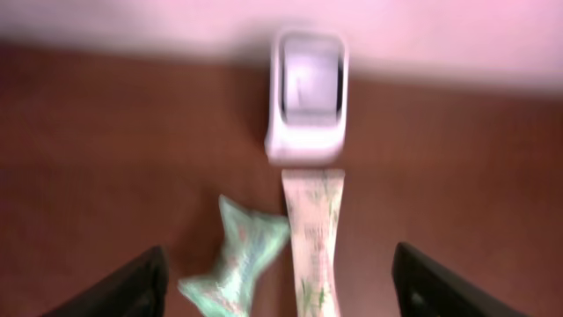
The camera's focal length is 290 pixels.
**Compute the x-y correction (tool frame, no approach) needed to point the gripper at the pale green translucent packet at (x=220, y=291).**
left 6.1 cm and down 16.8 cm

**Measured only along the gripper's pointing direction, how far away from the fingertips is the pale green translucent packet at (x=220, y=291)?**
12.4 cm

